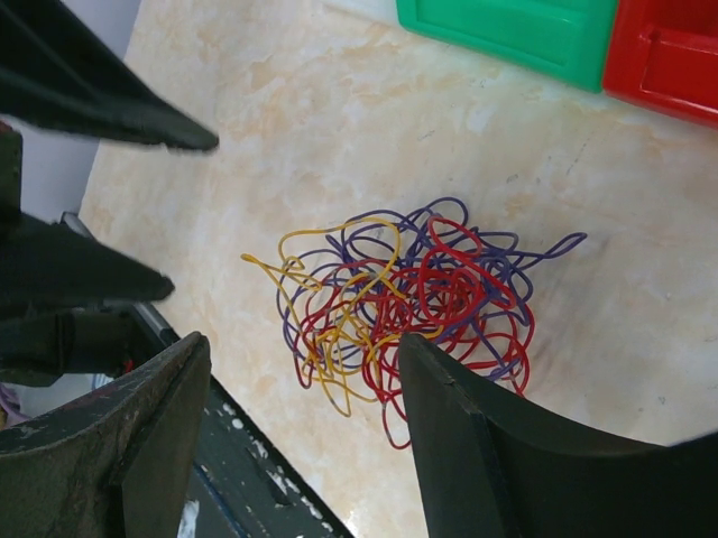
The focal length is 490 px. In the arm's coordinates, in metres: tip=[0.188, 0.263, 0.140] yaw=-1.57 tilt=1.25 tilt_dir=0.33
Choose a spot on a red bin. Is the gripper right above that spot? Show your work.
Red bin: at (700, 64)
Spot straight below the gripper: (489, 360)
Offset right in the picture ≈ 0.103 m
Offset up in the picture ≈ 0.089 m
Picture right, in the arm's axes = (cos(yaw), sin(yaw)) = (cos(-1.57), sin(-1.57)) = (0.001, -1.000)
Picture up, in the arm's axes = (-sin(yaw), cos(yaw)) = (1.000, 0.001)
Move = offset right × picture right + offset up × picture up = 0.103 × (0.001, -1.000) + 0.089 × (1.000, 0.001) = (0.089, -0.103) m
Goal = tip + move = (0.188, 0.263) + (0.089, -0.103) = (0.277, 0.160) m
Length of the move = √(0.089² + (-0.103)²) = 0.136 m
Lined up (within 0.02 m)? 0.136 ≥ 0.02, so no
